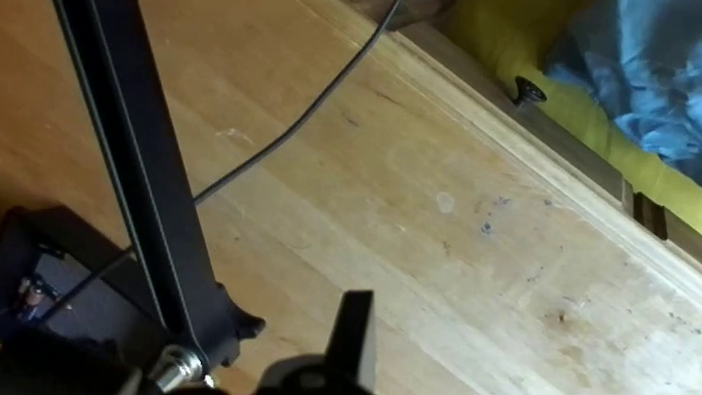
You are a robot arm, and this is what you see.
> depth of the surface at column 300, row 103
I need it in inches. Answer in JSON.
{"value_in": 20.1}
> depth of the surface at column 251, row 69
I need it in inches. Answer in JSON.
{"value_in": 20.3}
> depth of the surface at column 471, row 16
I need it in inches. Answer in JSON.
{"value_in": 27.4}
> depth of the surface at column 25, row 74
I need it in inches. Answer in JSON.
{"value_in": 23.7}
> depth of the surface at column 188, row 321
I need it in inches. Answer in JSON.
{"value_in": 12.0}
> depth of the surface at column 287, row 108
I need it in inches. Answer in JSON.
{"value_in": 20.3}
